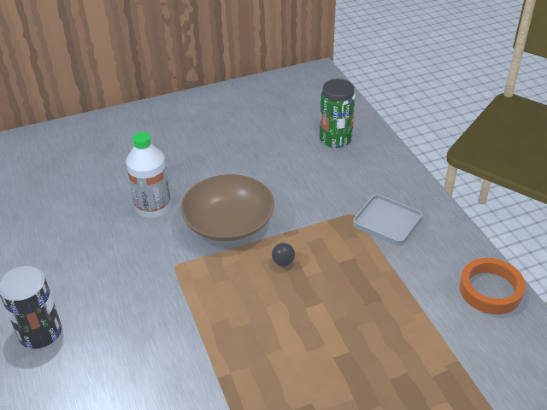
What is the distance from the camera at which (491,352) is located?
1.070 m

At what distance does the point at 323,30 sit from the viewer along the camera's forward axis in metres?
1.645

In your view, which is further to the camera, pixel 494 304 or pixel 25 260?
pixel 25 260

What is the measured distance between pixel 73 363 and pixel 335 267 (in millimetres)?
442

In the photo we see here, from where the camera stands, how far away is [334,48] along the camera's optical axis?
3.401 meters

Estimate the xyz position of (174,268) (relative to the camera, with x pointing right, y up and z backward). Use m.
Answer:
(-0.166, -0.107, -1.205)

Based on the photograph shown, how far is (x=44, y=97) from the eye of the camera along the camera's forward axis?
1491mm

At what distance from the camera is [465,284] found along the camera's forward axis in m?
1.137

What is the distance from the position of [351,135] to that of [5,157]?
69.5 cm

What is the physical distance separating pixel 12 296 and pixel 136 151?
336mm

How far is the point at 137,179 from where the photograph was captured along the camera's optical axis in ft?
4.070

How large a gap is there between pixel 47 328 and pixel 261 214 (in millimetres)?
416

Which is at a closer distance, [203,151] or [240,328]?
[240,328]

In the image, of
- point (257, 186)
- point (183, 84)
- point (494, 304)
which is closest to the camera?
point (494, 304)

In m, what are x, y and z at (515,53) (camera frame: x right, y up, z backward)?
(0.733, 0.459, -2.167)

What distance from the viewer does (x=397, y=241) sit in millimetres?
1230

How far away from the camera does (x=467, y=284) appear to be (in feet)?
3.735
